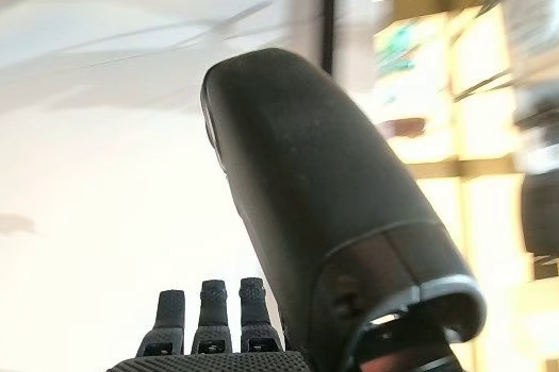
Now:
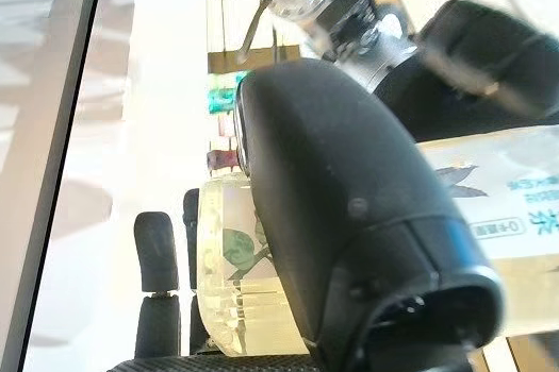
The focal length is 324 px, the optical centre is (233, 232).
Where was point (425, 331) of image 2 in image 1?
on the gripper
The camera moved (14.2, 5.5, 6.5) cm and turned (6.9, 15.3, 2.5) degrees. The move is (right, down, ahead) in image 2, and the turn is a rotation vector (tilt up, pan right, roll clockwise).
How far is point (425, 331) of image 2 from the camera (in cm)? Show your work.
In image 1: it moves with the camera, so can't triangulate
Depth by eye ≈ 5.5 cm
